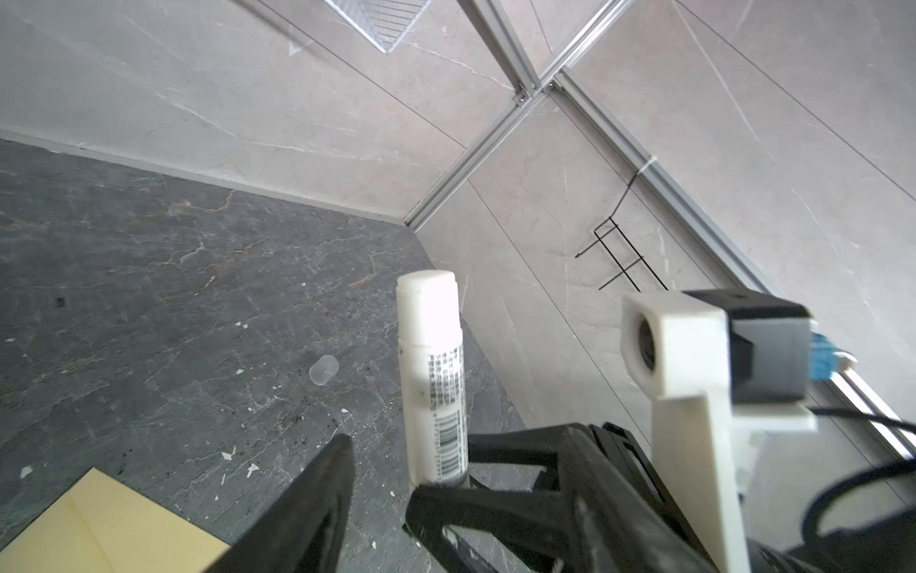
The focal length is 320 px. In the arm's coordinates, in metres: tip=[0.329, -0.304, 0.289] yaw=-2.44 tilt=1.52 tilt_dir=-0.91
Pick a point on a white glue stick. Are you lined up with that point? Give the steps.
White glue stick: pixel (435, 387)
Spot straight below the gripper: below the picture
Error right in the picture ≈ -0.004 m
Error up in the picture ≈ 0.027 m
Picture right, in the arm's axes = (cos(yaw), sin(yaw)) = (cos(-2.44), sin(-2.44)) = (-0.764, -0.645)
Picture up, in the arm's axes = (-sin(yaw), cos(yaw)) = (0.645, -0.764)
Move = error right × picture right + error up × picture up = -0.004 × (-0.764, -0.645) + 0.027 × (0.645, -0.764) = (0.020, -0.018) m
New position = tip + move = (0.329, -0.304) + (0.020, -0.018) = (0.349, -0.322) m
Length of the move = √(0.020² + (-0.018)²) = 0.027 m
Lined up (within 0.02 m)? 0.027 ≥ 0.02, so no
